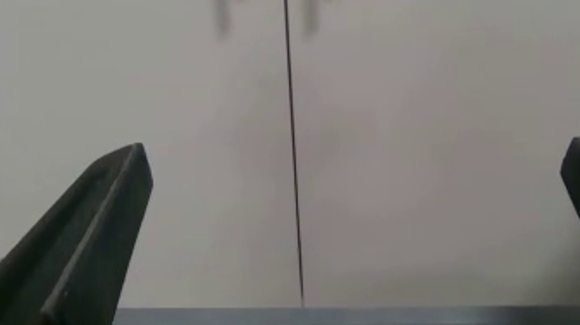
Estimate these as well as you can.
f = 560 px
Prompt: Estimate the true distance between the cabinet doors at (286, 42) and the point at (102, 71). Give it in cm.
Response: 18.3 centimetres

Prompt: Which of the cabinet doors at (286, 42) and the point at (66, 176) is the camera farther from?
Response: The point at (66, 176)

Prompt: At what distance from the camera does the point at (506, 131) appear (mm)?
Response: 581 millimetres

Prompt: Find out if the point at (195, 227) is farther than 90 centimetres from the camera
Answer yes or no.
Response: No

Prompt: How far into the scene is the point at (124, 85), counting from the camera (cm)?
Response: 56.8 centimetres

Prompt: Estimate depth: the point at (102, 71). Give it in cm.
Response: 56.0 centimetres

